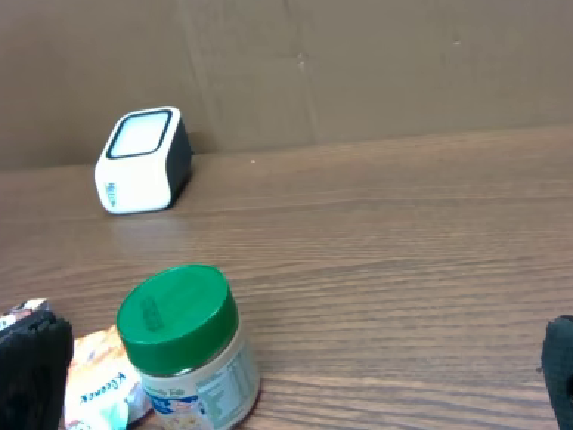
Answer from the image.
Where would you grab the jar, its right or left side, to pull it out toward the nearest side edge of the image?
left

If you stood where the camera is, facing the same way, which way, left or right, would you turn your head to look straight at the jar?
left

